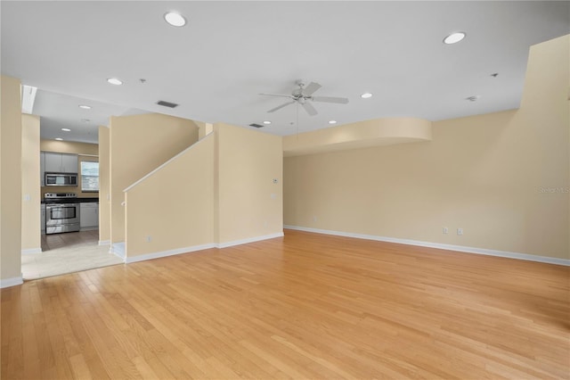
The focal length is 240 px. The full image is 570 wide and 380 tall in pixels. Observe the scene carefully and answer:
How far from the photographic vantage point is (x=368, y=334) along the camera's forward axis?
218cm

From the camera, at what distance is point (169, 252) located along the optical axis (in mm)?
4918

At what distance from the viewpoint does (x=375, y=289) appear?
3.21 metres

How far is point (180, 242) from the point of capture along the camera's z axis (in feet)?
16.7

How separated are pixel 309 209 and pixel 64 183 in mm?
8112

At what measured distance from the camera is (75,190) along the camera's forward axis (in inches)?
323

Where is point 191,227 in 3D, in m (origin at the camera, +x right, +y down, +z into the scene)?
(-2.07, 0.84, 5.27)

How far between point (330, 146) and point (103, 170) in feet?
19.7

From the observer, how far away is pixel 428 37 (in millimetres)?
2445

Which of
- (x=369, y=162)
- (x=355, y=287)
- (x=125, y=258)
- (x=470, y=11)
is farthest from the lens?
(x=369, y=162)

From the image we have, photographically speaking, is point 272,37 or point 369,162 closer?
point 272,37

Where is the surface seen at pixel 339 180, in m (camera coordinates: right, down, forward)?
(1.66, -0.28, 7.25)

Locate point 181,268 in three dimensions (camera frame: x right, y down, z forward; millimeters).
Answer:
(-1766, 1341, 4066)

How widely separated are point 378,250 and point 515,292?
2.43m

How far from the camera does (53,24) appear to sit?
88.2 inches

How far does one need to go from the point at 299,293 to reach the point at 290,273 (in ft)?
2.58

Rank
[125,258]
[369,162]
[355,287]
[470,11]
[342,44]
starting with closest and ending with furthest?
[470,11] → [342,44] → [355,287] → [125,258] → [369,162]

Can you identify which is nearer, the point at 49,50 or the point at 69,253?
the point at 49,50

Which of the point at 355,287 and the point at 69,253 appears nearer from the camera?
the point at 355,287

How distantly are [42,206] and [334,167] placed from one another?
8740 mm

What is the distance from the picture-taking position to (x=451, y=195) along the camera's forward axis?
5.37 meters

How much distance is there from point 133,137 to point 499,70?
23.1 ft

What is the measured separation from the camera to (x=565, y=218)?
430 centimetres
